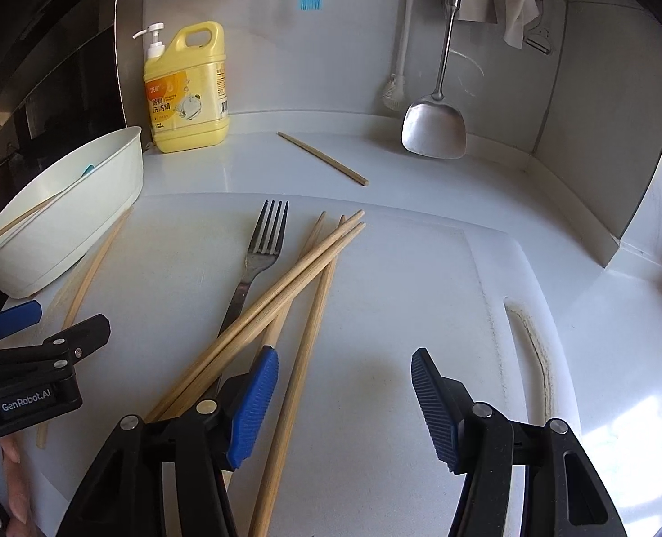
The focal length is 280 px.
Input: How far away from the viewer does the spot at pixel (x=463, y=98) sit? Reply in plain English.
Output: Along the camera's viewing axis, the spot at pixel (x=463, y=98) is 35.8 centimeters out.
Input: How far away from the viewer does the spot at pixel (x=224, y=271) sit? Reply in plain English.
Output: Along the camera's viewing axis, the spot at pixel (x=224, y=271) is 16.8 centimeters out.
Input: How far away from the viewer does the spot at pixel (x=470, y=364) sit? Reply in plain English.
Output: Along the camera's viewing axis, the spot at pixel (x=470, y=364) is 12.5 centimeters out.
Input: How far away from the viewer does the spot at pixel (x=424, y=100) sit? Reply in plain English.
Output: Along the camera's viewing axis, the spot at pixel (x=424, y=100) is 32.2 centimeters out.
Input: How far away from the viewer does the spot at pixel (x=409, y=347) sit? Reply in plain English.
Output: Along the camera's viewing axis, the spot at pixel (x=409, y=347) is 13.4 centimeters out.
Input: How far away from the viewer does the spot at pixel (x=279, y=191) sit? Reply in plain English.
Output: Along the camera's viewing axis, the spot at pixel (x=279, y=191) is 26.7 centimeters out.
